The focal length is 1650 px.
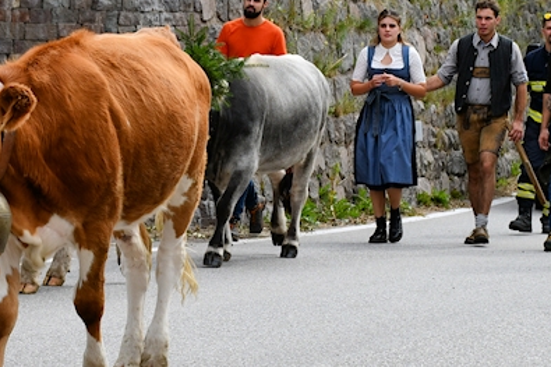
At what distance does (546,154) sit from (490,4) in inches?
106

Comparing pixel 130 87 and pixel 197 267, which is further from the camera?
pixel 197 267

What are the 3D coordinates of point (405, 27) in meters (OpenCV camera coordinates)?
(1.86, -2.25, 23.68)

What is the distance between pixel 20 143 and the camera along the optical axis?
21.7 feet

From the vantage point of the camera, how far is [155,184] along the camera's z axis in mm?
7385

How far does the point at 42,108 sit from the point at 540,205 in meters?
13.0

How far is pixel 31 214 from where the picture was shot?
6.68 metres

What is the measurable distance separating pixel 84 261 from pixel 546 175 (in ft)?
37.0

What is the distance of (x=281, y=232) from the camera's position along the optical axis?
14213 mm

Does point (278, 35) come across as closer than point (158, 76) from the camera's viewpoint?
No

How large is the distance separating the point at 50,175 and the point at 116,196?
1.11 feet

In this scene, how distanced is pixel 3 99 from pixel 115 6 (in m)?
11.1

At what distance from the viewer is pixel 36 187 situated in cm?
669

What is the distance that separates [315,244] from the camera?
49.3 feet

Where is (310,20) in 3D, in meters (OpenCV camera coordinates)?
(0.43, -2.00, 20.21)

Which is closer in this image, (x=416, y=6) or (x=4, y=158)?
(x=4, y=158)

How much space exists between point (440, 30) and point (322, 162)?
6.40 metres

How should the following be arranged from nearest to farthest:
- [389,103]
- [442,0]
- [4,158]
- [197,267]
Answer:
[4,158] → [197,267] → [389,103] → [442,0]

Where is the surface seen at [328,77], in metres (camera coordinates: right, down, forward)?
(0.66, -1.32, 20.63)

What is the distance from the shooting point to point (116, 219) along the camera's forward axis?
6.99m

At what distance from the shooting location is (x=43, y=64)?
6907 millimetres

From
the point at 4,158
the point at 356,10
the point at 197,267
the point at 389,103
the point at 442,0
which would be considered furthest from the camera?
the point at 442,0

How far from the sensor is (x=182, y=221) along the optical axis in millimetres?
8018
